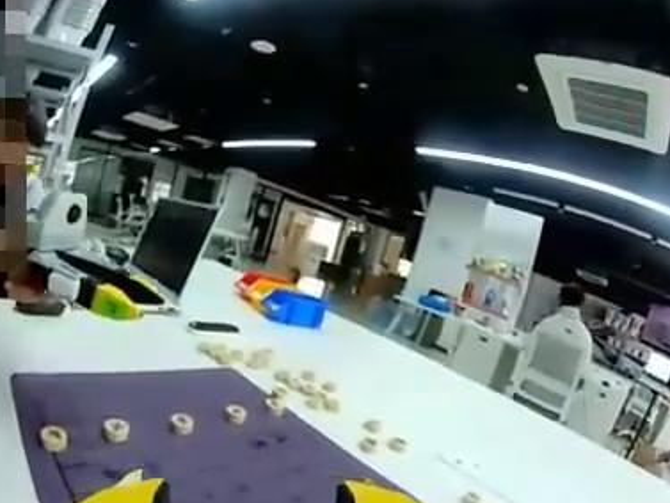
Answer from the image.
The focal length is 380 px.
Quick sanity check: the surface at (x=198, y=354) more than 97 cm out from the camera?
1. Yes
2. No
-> 2.
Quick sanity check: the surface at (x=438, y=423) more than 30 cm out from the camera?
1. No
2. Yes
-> 2.
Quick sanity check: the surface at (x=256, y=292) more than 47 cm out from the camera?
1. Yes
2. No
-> 1.
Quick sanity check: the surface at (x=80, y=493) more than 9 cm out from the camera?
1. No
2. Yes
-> 2.
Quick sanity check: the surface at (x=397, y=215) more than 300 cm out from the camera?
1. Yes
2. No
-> 1.
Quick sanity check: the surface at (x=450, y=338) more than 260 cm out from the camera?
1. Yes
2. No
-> 1.
